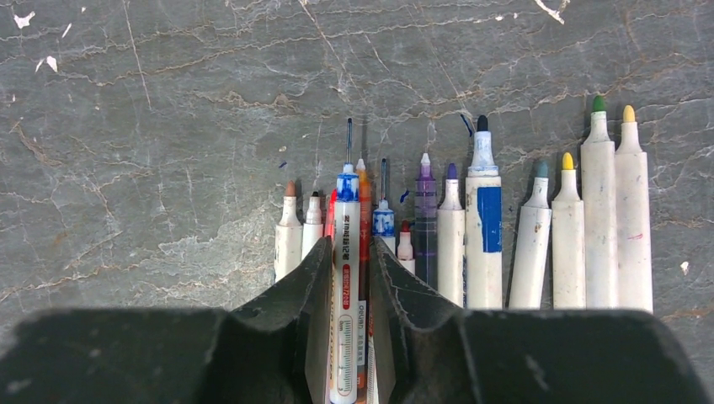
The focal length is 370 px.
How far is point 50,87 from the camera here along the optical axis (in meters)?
0.178

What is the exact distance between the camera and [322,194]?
17.1 cm

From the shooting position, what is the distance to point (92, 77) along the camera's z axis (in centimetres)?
17.6

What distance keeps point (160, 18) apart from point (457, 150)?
15.4cm

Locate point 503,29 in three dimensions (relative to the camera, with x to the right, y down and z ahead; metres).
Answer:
(0.067, -0.078, 0.162)

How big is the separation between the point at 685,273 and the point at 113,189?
27.0cm

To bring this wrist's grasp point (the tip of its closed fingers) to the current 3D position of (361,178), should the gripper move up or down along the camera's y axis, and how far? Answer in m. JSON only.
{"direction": "up", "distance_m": 0.028}

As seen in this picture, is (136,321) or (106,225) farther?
(106,225)

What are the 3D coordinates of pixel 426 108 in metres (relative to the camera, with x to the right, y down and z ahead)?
(0.032, -0.043, 0.166)

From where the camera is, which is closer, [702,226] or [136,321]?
[136,321]

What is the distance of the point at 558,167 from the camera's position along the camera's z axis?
6.41 inches

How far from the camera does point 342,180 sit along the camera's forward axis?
15.2 centimetres

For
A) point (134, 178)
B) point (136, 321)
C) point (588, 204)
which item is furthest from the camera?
point (134, 178)

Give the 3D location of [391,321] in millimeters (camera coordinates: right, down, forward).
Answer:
(7, 23, 70)

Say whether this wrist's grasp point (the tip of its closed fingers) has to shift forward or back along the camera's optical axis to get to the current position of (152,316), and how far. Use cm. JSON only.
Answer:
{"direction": "back", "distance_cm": 11.5}

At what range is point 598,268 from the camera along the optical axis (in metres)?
0.154

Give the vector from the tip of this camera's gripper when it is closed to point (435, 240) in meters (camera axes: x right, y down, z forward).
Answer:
(0.037, 0.000, 0.013)

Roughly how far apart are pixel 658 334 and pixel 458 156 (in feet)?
0.452

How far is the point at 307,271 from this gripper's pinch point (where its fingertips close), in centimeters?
4.7

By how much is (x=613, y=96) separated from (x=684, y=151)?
0.039m

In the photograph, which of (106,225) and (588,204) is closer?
(588,204)

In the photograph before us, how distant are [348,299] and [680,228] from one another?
0.495ft

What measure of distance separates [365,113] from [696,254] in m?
0.160

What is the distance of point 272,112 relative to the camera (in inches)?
6.72

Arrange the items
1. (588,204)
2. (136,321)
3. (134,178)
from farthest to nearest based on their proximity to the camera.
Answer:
(134,178) → (588,204) → (136,321)

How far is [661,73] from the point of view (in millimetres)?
159

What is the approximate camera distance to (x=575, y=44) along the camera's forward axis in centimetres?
16.0
